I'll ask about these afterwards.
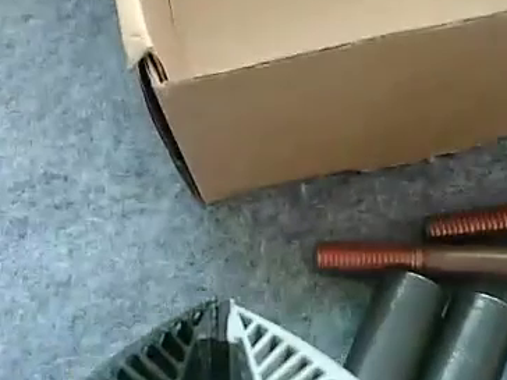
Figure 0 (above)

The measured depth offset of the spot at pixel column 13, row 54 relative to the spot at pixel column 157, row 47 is 8.5 cm.
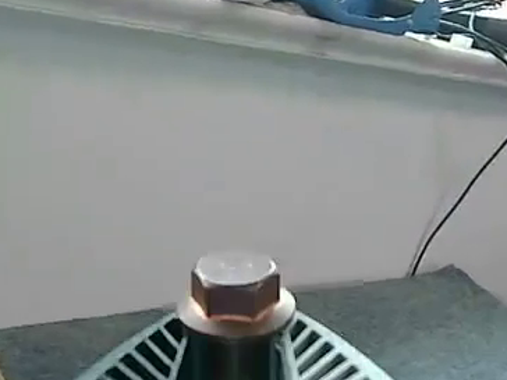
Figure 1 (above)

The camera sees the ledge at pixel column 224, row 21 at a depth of 43.3 cm.
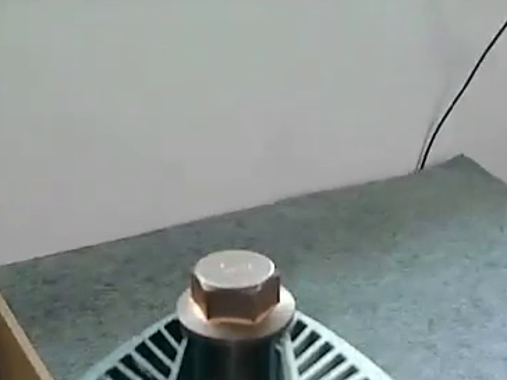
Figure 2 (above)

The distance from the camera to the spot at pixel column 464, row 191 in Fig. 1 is 71.3 cm.
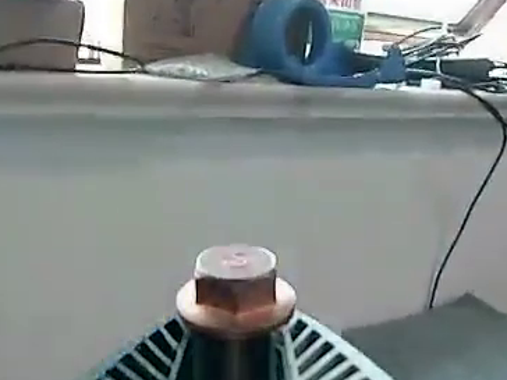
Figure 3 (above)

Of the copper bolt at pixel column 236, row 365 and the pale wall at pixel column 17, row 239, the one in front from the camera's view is the copper bolt.
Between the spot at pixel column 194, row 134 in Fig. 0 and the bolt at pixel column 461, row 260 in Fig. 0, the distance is 7.5 cm.
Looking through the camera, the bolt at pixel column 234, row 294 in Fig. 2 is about 10.9 cm away.
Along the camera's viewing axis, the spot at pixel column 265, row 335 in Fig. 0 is 11.3 cm out.
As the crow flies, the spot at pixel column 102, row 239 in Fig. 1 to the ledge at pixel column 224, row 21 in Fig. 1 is 18.6 cm.
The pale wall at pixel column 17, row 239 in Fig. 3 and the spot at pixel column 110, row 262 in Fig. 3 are 7.3 cm apart.
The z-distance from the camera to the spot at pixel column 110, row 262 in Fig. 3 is 48.1 cm.
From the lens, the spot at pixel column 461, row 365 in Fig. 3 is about 60.4 cm away.
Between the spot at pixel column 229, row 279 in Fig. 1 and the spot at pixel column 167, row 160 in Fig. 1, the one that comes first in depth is the spot at pixel column 229, row 279 in Fig. 1.
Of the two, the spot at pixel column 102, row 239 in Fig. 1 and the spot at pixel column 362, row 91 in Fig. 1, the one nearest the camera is the spot at pixel column 102, row 239 in Fig. 1.
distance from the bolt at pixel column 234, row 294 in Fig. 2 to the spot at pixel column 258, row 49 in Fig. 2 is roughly 42.2 cm
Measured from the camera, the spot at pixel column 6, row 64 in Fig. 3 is 40.4 cm away.
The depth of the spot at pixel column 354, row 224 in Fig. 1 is 63.3 cm.
